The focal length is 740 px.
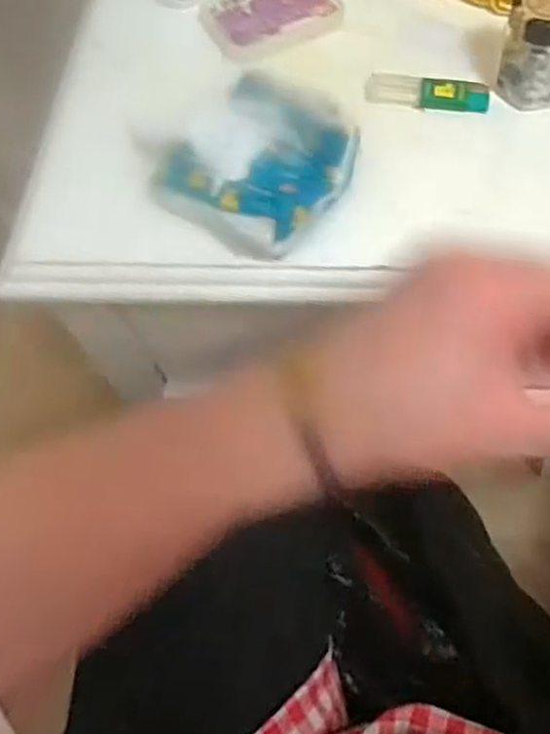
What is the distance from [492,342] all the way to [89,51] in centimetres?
40.5

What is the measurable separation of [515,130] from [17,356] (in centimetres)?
52.7

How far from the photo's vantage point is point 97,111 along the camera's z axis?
0.506 m

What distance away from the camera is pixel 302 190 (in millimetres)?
430

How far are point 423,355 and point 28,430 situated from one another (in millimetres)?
606

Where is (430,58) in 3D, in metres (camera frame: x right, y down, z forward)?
(0.110, -0.219, 0.489)

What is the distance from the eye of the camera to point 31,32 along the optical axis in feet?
2.856

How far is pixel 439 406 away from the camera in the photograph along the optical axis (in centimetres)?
25.3

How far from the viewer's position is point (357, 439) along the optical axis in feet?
0.833

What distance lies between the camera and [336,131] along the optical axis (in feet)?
1.397

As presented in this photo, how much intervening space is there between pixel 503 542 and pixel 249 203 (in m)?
0.621

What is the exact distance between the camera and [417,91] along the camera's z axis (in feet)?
1.556

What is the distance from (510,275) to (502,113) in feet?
0.894

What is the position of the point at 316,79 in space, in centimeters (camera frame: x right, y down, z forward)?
(2.9, -19.6, 48.0)

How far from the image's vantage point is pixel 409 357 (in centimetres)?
25.2

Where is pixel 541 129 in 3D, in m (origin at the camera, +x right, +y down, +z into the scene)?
(0.180, -0.160, 0.460)

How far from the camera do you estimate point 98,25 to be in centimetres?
53.0

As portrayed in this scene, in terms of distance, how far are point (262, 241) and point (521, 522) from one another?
1.955 feet
